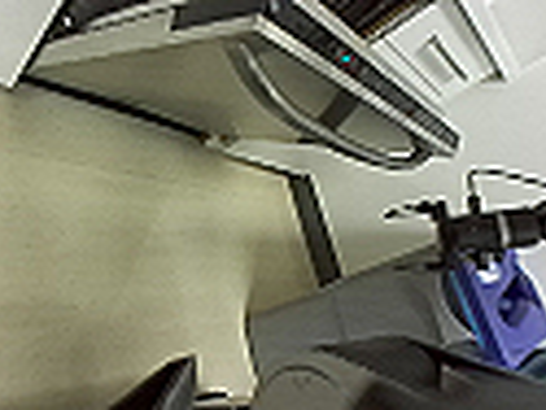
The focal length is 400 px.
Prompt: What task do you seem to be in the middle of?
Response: Unclear, perhaps approaching an appliance.

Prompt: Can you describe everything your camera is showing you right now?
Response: The view is tilted and blurry, with a pale floor on the left and an appliance with a curved handle and a small blue-green light near the top. Pale surfaces, probably walls or cabinets, are on the right. Dark grey and black equipment fills the lower part, with a purple-blue part and a black cylindrical device at the right edge.

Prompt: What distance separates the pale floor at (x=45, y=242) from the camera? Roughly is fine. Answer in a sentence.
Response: The camera's distance to the pale floor at (x=45, y=242) comes out to 914 millimetres.

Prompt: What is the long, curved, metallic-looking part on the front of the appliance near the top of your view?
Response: A handle.

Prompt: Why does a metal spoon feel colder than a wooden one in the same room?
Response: Metal conducts heat away from your hand faster than wood does.

